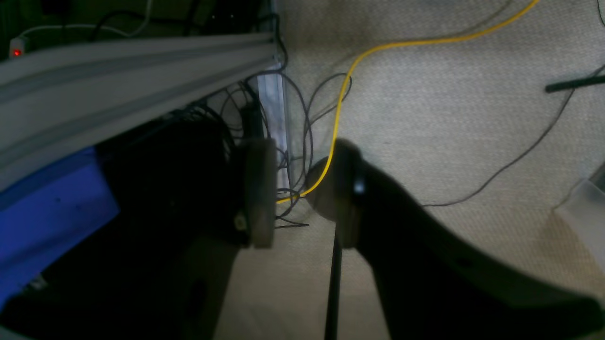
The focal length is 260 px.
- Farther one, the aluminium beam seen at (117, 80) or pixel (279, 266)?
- Pixel (279, 266).
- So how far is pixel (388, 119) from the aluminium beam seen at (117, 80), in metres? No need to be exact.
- About 0.56 metres.
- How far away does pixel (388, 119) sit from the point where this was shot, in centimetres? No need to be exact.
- About 63 centimetres.
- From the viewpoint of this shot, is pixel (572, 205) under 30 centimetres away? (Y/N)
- N.
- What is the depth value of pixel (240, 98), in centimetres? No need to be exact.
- About 64 centimetres.
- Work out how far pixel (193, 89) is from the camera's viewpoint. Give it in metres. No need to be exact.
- About 0.27 metres.
